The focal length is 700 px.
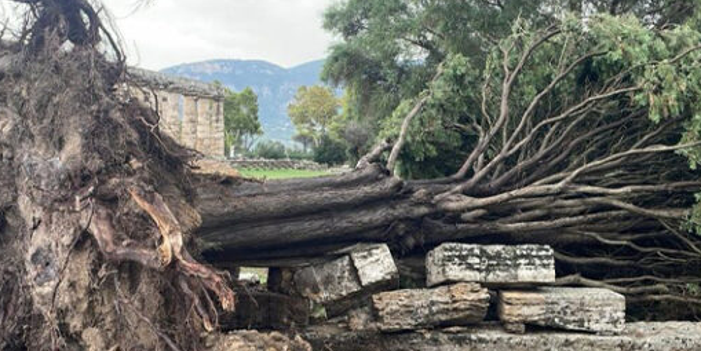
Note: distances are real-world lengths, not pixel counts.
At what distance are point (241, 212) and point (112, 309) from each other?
178 cm

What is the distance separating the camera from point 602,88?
7363 mm

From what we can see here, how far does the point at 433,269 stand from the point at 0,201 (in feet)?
11.4

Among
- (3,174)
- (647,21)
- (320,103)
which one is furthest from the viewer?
(320,103)

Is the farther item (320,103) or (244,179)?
(320,103)

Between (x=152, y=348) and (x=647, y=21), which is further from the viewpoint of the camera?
(x=647, y=21)

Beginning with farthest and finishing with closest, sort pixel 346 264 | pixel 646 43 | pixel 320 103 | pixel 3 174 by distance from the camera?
pixel 320 103, pixel 646 43, pixel 346 264, pixel 3 174

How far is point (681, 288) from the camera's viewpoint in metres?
7.02

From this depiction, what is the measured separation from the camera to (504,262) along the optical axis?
613 cm

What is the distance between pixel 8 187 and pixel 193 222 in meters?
1.18

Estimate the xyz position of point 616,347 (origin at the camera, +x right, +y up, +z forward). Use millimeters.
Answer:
(2292, -1485, 5938)

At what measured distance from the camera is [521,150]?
24.4 ft

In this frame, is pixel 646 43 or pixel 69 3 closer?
pixel 69 3

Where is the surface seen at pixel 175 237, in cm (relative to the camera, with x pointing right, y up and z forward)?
(-94, -33, 374)

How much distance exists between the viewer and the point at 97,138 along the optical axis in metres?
4.31

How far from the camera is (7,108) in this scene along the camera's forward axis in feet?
15.9

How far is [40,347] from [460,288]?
337cm

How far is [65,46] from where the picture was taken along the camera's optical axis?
499cm

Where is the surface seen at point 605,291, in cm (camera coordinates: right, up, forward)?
(228, -104, 617)

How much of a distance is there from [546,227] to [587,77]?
1978 millimetres

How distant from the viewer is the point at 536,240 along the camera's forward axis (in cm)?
680

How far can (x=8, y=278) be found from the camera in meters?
4.22

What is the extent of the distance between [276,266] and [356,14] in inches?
666
